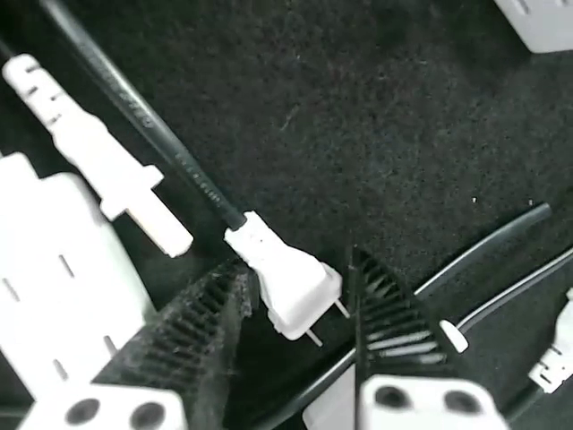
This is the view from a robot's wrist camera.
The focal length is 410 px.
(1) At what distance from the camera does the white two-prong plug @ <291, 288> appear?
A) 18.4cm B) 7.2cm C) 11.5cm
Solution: C)
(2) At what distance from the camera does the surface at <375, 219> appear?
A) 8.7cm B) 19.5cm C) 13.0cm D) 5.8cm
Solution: C)
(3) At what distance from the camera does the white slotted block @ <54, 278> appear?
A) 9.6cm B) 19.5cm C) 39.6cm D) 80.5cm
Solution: A)
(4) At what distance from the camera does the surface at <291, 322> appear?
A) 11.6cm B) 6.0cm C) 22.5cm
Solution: A)
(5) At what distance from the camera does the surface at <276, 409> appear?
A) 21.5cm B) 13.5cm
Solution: B)
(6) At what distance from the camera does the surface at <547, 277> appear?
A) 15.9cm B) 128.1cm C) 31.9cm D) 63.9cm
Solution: A)
